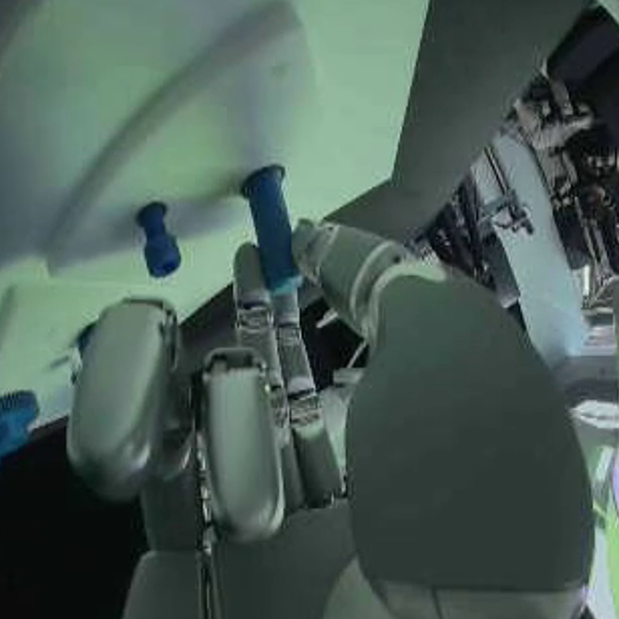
### What's the depth of the blue peg at (270, 220) in this frame? Give it in centimetres. A rough figure will do.
12

### How far away from the viewer does pixel (248, 63) sit? Give it in centimetres. A rough figure will do.
7

### How far apart are pixel (529, 179) and the blue peg at (270, 220) in real space, point to point? Give it in centimetres. A rough figure will do.
282

### Find the distance between pixel (495, 87) and the camera. Give it in centimetres. A rough figure will do.
13

### Which one is more in the foreground, pixel (441, 59) or pixel (228, 55)?
pixel (228, 55)

### Tell me how far it is between pixel (441, 59) and pixel (495, 87). Give it in centimetres. A rough figure will do.
8

### Please tell me whether pixel (419, 187) or pixel (312, 81) is farther from the camera.
pixel (419, 187)

### What depth would a depth sensor at the camera report for pixel (529, 179)? Give it in centimetres. A rough figure will do.
188

